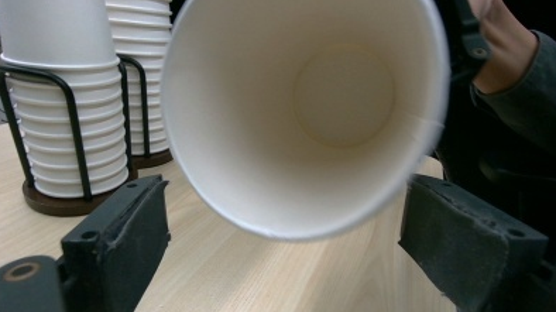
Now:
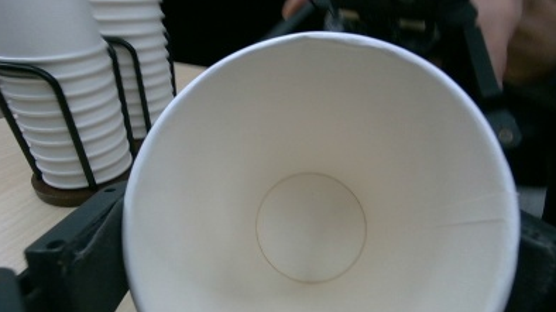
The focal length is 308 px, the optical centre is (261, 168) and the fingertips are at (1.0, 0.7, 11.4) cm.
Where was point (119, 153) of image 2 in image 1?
[117, 166]
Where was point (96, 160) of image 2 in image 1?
[95, 170]
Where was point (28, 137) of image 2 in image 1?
[29, 142]
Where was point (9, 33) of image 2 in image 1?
[29, 38]
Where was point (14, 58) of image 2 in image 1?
[30, 63]
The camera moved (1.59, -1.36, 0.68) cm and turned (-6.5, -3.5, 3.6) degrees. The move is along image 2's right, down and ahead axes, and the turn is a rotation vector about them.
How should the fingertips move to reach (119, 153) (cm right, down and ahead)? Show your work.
Same point in image 1: (117, 166)
Lens distortion: small
With the camera's turn undone = (117, 166) rotated by (6.5, 3.5, -3.6) degrees = (138, 140)
Shift in x = 138 − 119 = 19 px
Pixels from centre = 138 − 261 = -123 px
Depth = (focal length × move right − pixels from centre × move ahead) ÷ shift = (308 × 1.59 − (-123) × 0.68) ÷ 19 = (489.72 − (-83.64)) ÷ 19 = 573.36 ÷ 19 = 30.2 cm
Right of the camera = (x − centre x) × depth ÷ focal length = (119 − 261) × 30.2 ÷ 308 = -13.9 cm
Down from the camera = (y − centre y) × depth ÷ focal length = (153 − 168) × 30.2 ÷ 308 = -1.5 cm
From the fingertips = (right, down, depth) − fingertips = (-13.9, -1.5, 30.2) − (1.0, 0.7, 11.4) = (-14.9, -2.2, 18.8) cm
Between the fingers? no
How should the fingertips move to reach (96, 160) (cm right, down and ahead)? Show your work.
Same point in image 1: (95, 170)
Lens distortion: small
With the camera's turn undone = (95, 170) rotated by (6.5, 3.5, -3.6) degrees = (117, 145)
Shift in x = 117 − 96 = 21 px
Pixels from centre = 117 − 261 = -144 px
Depth = (focal length × move right − pixels from centre × move ahead) ÷ shift = (308 × 1.59 − (-144) × 0.68) ÷ 21 = (489.72 − (-97.92)) ÷ 21 = 587.64 ÷ 21 = 28.0 cm
Right of the camera = (x − centre x) × depth ÷ focal length = (96 − 261) × 28.0 ÷ 308 = -15.0 cm
Down from the camera = (y − centre y) × depth ÷ focal length = (160 − 168) × 28.0 ÷ 308 = -0.7 cm
From the fingertips = (right, down, depth) − fingertips = (-15.0, -0.7, 28.0) − (1.0, 0.7, 11.4) = (-16.0, -1.4, 16.6) cm
Between the fingers? no
